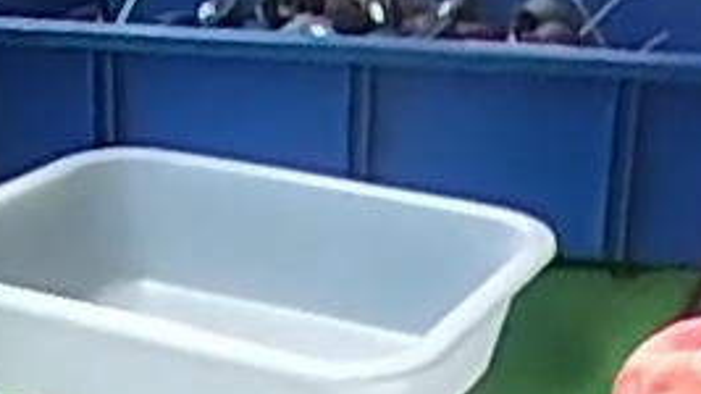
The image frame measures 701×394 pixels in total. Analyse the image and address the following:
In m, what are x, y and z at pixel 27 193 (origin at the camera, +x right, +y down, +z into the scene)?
(-0.149, -0.002, 0.758)

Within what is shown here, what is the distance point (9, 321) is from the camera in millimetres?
627

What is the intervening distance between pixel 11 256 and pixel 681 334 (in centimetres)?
43.8

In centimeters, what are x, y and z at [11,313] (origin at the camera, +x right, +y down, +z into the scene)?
(-12.9, 4.5, 62.6)

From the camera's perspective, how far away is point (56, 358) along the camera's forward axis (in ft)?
2.05

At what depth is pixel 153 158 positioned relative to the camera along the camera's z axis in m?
0.80

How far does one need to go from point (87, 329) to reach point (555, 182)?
0.787 feet

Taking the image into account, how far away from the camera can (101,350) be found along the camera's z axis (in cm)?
61.7

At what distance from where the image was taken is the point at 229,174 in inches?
30.96

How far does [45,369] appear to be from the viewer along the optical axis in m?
0.63

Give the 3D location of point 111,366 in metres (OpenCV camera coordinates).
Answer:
(-0.091, 0.064, 0.623)

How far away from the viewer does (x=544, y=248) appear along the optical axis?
2.305 feet

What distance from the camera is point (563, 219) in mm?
752

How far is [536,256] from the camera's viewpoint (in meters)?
0.68
